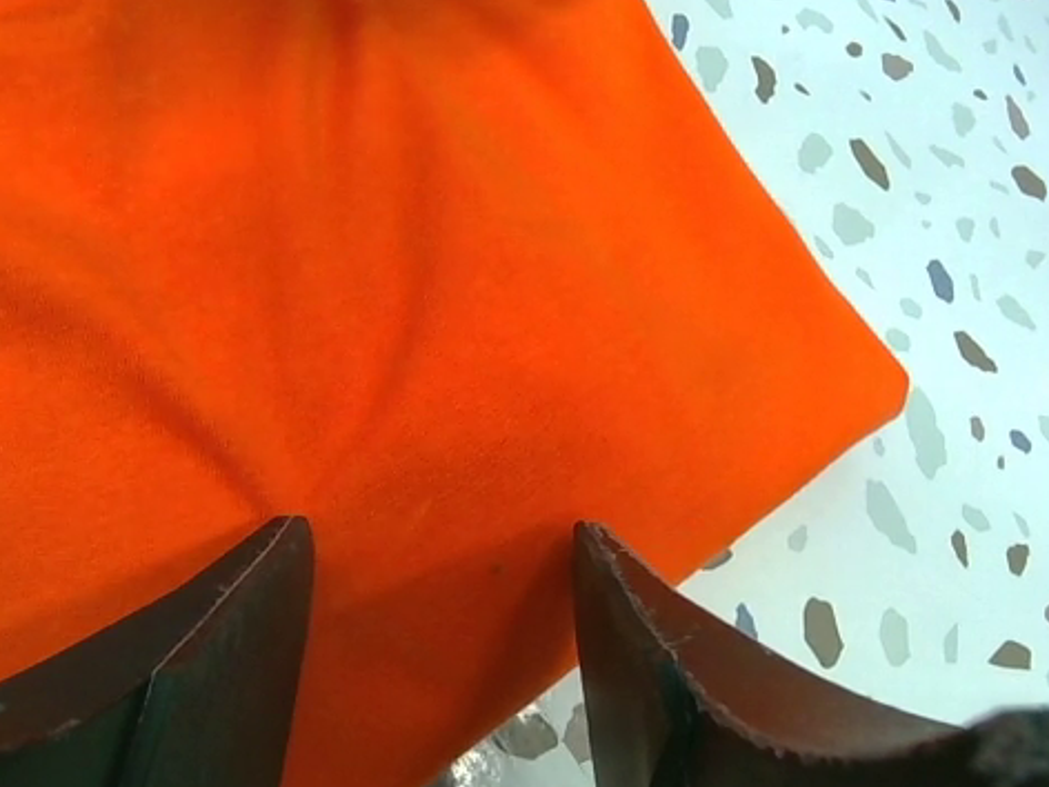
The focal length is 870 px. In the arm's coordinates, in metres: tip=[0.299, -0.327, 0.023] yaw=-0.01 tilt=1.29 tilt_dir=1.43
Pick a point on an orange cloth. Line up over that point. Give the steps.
Orange cloth: at (214, 194)
Going straight down, the gripper lands at: (428, 551)
Offset right in the picture ~ -0.045 m
Offset up in the picture ~ 0.062 m
Picture right, in the arm's axes = (cos(yaw), sin(yaw)) = (cos(-0.01), sin(-0.01)) = (1.000, -0.010)
Picture up, in the arm's axes = (-sin(yaw), cos(yaw)) = (0.010, 1.000)
Move = offset right * picture right + offset up * picture up = -0.045 * (1.000, -0.010) + 0.062 * (0.010, 1.000) = (-0.044, 0.062) m
Target = tip + move = (0.299, -0.327) + (-0.044, 0.062) = (0.255, -0.265) m
Length of the move = sqrt((-0.044)**2 + 0.062**2) = 0.076 m
Lined up to begin with (within 0.02 m)? 0.076 >= 0.02, so no
